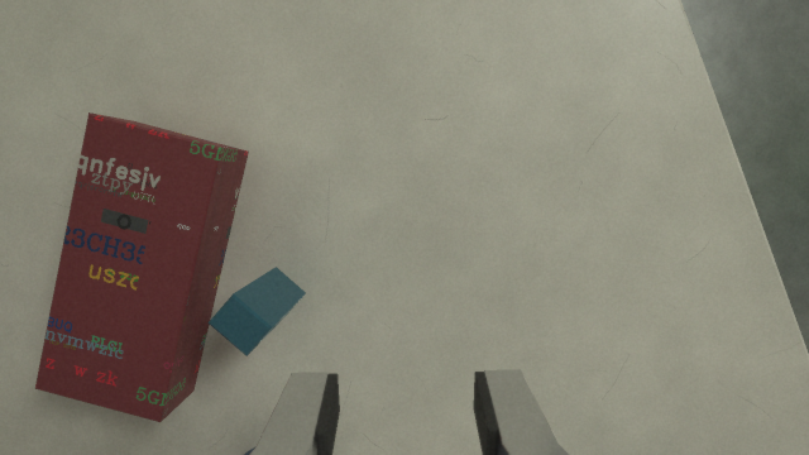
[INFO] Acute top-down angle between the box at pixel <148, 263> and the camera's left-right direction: 75°
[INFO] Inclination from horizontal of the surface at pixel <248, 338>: 1°
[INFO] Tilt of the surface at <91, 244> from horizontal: 0°
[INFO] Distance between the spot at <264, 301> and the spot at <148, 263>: 0.048 metres
